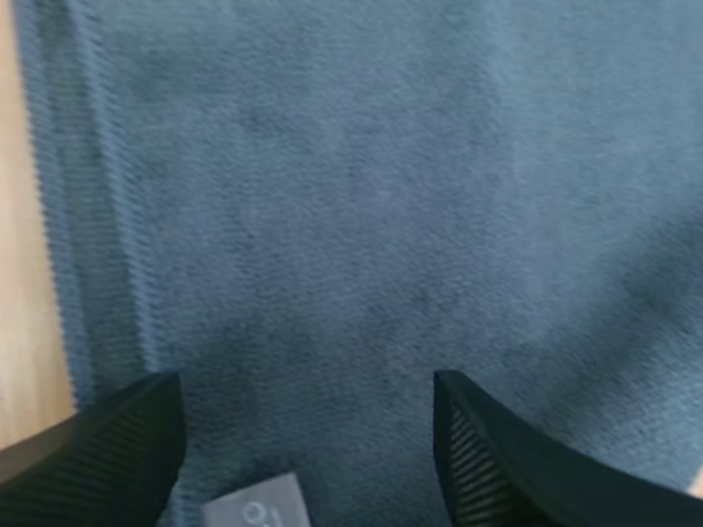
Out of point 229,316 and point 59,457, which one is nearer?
point 59,457

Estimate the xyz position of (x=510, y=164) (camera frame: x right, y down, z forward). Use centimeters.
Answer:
(5.6, -3.5, 17.3)

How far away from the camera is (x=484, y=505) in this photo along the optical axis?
8.3cm

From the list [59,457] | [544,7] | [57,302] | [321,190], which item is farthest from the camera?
[544,7]

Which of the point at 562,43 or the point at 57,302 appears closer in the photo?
the point at 57,302

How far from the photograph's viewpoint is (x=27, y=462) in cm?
7.5

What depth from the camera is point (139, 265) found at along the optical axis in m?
0.129

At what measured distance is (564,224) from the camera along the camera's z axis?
180 millimetres

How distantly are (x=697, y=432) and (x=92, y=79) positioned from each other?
222 millimetres

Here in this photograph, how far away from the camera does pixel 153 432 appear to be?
10.8 cm

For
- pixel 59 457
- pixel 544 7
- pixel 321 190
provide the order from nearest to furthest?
pixel 59 457 → pixel 321 190 → pixel 544 7

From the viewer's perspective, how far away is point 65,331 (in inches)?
4.79

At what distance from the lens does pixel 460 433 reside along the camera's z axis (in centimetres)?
9.7

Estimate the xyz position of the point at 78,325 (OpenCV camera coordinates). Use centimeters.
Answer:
(-6.8, 1.5, 12.3)

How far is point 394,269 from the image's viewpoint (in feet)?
0.515

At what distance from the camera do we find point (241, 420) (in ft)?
0.446

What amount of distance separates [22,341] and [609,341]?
181 millimetres

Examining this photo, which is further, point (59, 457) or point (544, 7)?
point (544, 7)

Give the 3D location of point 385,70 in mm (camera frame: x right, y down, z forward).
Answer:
(11, -61, 157)

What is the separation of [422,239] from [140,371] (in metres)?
0.091

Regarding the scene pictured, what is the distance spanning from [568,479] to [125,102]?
5.11 inches

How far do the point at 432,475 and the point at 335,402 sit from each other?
0.041m

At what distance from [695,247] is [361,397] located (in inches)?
5.80
